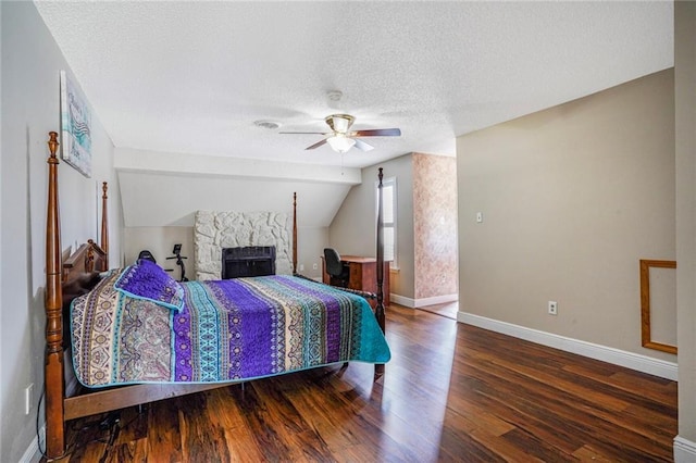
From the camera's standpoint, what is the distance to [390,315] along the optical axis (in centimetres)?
472

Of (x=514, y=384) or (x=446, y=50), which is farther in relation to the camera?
(x=514, y=384)

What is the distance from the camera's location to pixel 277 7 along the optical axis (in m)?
1.80

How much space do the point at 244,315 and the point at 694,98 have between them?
2670 mm

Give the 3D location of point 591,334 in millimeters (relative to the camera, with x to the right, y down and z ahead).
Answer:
(2173, 919, 3125)

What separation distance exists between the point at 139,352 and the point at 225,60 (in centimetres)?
191

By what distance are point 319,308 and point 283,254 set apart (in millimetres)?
4258

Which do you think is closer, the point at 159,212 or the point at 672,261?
the point at 672,261

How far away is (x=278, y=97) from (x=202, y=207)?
361cm

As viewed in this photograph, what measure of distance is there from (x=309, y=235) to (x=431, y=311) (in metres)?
3.22

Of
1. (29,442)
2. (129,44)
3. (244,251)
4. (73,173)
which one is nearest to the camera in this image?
(29,442)

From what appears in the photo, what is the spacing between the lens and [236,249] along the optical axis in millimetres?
6297

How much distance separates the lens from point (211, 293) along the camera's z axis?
2928 mm

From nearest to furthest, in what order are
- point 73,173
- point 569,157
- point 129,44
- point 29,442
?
point 29,442
point 129,44
point 73,173
point 569,157

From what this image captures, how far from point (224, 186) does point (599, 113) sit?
4964 mm

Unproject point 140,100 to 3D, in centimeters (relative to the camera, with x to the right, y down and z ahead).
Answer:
(-179, -113, 302)

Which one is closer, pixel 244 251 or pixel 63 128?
pixel 63 128

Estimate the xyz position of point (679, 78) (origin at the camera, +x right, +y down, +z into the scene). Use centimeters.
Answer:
(158, -73, 167)

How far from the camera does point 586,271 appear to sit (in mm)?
3150

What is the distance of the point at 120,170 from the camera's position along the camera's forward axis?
15.6 ft

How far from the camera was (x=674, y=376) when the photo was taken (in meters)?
2.61

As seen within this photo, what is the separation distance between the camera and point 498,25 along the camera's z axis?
198 cm

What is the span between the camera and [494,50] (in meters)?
2.24
